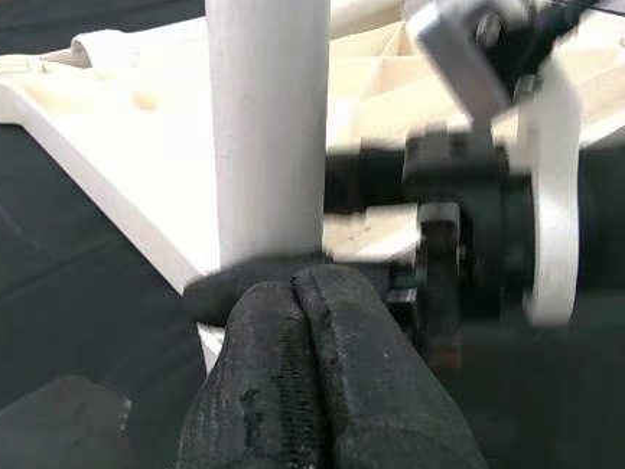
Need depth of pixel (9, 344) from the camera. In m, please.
0.261 m
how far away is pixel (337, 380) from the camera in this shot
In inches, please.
2.6 in
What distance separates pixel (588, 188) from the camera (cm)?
17.9 cm
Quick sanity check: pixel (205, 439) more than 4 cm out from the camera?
yes
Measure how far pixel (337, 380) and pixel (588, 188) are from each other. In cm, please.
14.0 cm
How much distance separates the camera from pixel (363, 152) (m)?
0.208 m
